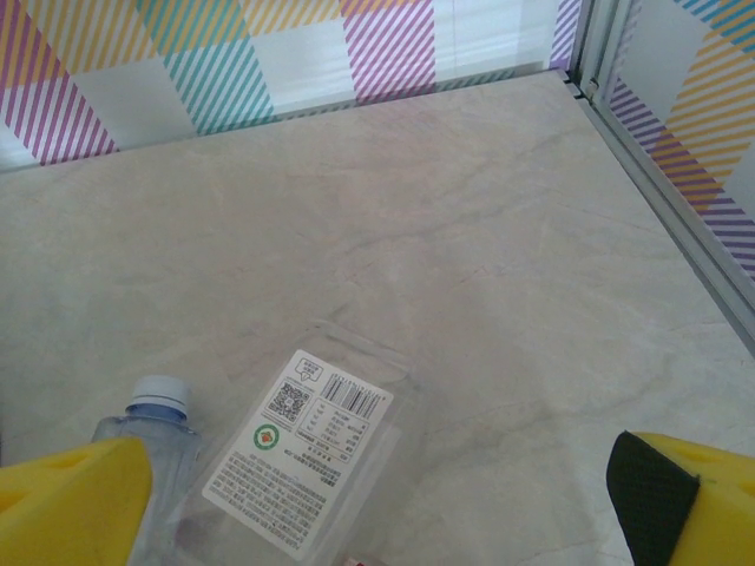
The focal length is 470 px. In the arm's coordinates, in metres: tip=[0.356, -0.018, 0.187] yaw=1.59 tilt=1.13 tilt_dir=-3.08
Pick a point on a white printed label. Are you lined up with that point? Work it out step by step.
White printed label: pixel (278, 480)
Going straight down, the gripper lands: below the picture
Offset right in the picture: about -0.060 m
Offset up in the picture: about 0.032 m
Picture right, in the arm's axes = (cos(yaw), sin(yaw)) = (cos(1.59), sin(1.59)) = (-0.019, 1.000)
Picture up, in the arm's axes = (-sin(yaw), cos(yaw)) = (-1.000, -0.019)
Move = offset right * picture right + offset up * picture up = -0.060 * (-0.019, 1.000) + 0.032 * (-1.000, -0.019) = (-0.031, -0.061) m
New position = tip + move = (0.356, -0.018) + (-0.031, -0.061) = (0.325, -0.079) m
Distance to move = sqrt((-0.031)^2 + (-0.061)^2) = 0.068 m
Lined up (within 0.02 m)? 0.068 >= 0.02, so no
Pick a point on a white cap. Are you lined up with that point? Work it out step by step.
White cap: pixel (169, 392)
Going straight down, the gripper lands: below the picture
Offset right in the picture: about -0.134 m
Offset up in the picture: about 0.086 m
Picture right, in the arm's axes = (cos(yaw), sin(yaw)) = (cos(1.59), sin(1.59)) = (-0.019, 1.000)
Picture up, in the arm's axes = (-sin(yaw), cos(yaw)) = (-1.000, -0.019)
Move = offset right * picture right + offset up * picture up = -0.134 * (-0.019, 1.000) + 0.086 * (-1.000, -0.019) = (-0.083, -0.136) m
New position = tip + move = (0.356, -0.018) + (-0.083, -0.136) = (0.273, -0.154) m
Distance to move = sqrt((-0.083)^2 + (-0.136)^2) = 0.159 m
Lined up (within 0.02 m)? 0.159 >= 0.02, so no
